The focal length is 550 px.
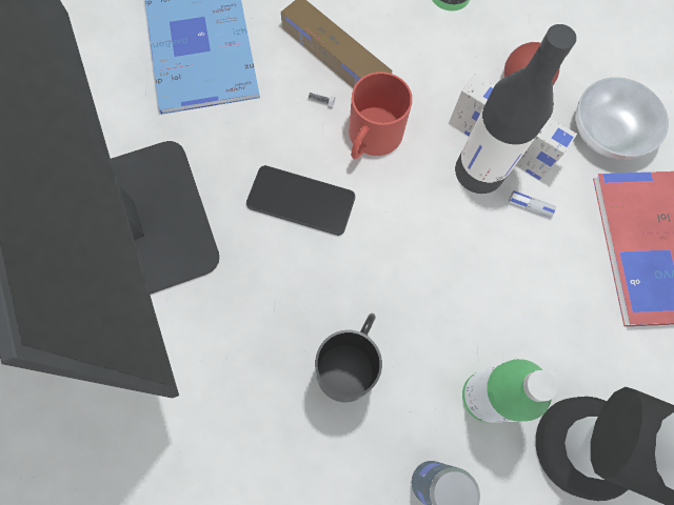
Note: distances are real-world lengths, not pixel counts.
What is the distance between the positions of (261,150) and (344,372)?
1.163 feet

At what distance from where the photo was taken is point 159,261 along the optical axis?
2.523ft

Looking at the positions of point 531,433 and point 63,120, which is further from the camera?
point 531,433

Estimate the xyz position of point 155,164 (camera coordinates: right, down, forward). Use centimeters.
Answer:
(-26.9, -13.0, 81.4)

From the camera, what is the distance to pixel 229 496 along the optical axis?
0.689m

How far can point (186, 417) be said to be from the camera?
71.6 cm

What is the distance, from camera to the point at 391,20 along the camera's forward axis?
916 mm

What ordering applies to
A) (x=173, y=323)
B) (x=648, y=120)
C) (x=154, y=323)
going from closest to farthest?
(x=154, y=323) < (x=173, y=323) < (x=648, y=120)

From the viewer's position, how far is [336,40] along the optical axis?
2.801 feet

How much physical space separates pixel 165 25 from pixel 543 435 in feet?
2.707

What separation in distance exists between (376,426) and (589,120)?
572 millimetres

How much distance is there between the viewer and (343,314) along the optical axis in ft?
2.502

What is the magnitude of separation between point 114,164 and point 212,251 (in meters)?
0.204

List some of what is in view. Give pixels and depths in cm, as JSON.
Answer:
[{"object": "monitor", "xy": [81, 220], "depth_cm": 47.6}, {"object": "bowl", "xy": [621, 118], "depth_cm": 86.4}, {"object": "mug", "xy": [379, 106], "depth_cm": 85.7}, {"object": "box", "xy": [330, 42], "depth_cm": 85.2}]

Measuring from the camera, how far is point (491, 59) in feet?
2.944

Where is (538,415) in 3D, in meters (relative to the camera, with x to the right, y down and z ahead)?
(0.216, 0.175, 0.590)

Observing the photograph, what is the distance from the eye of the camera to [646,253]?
2.568 ft

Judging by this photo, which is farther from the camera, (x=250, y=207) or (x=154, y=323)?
(x=250, y=207)
